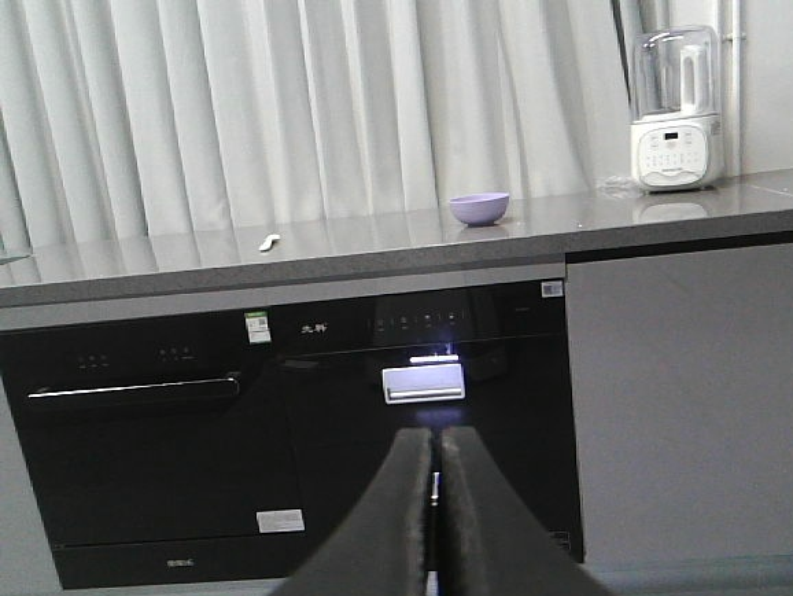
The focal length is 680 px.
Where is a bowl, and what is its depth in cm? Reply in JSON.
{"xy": [480, 209], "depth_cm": 141.0}
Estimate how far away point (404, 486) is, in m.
0.093
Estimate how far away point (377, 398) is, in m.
1.394
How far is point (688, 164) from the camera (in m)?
1.556
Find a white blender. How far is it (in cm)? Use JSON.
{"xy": [675, 99], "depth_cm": 162.2}
